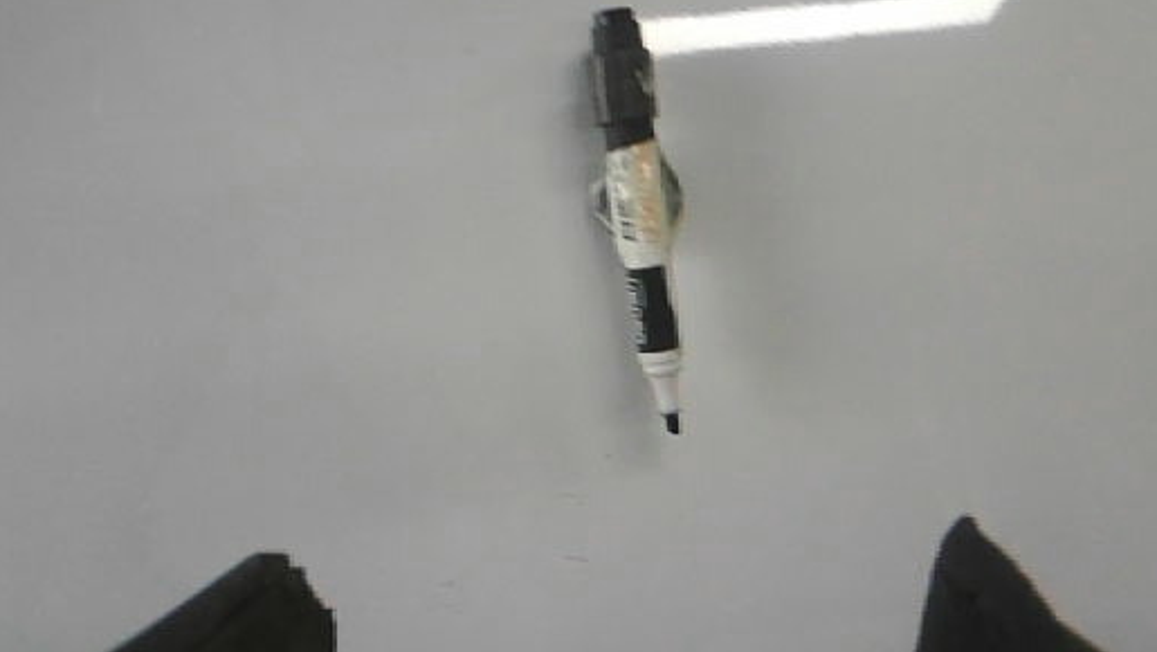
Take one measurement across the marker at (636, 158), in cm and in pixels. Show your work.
Real size ≈ 12.4 cm
Edges: (624, 10), (656, 405)
Apparent size = sqrt((656 - 624)^2 + (405 - 10)^2) = 396 px
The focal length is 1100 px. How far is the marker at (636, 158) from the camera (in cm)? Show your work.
Depth = focal length * real size / apparent size = 1100 * 12.4 / 396 = 34.4 cm
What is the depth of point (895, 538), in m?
0.40
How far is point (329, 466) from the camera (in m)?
0.39
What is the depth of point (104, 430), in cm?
37.9
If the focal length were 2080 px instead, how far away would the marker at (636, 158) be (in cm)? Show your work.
Depth = focal length * real size / apparent size = 2080 * 12.4 / 396 = 65.1 cm
